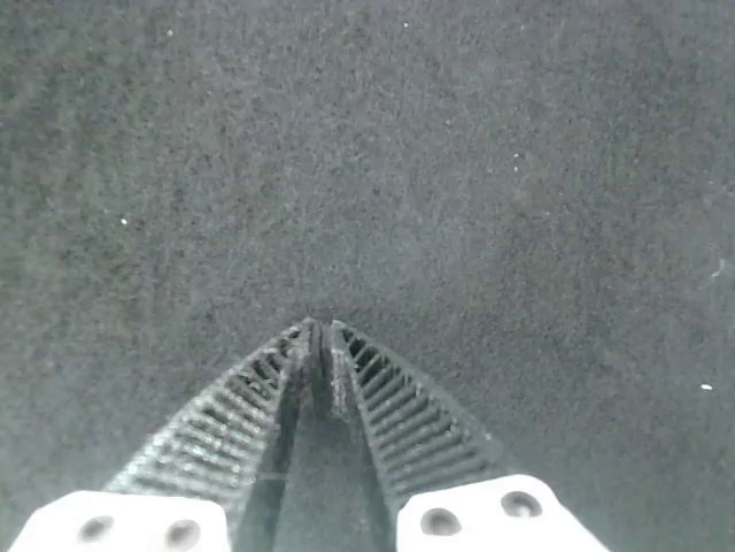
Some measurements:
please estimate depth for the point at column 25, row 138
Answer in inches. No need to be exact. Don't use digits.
Five inches.
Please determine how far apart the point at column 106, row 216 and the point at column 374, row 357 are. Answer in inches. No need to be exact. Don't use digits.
Three inches.
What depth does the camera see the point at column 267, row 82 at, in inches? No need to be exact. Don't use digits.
Five inches.
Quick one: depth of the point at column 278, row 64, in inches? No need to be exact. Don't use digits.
Five inches.
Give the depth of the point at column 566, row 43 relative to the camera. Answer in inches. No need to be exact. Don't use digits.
Five inches.
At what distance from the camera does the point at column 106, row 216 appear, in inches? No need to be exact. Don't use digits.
Five inches.
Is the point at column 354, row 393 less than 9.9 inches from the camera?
Yes.
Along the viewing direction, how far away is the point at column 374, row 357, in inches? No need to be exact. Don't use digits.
Five inches.
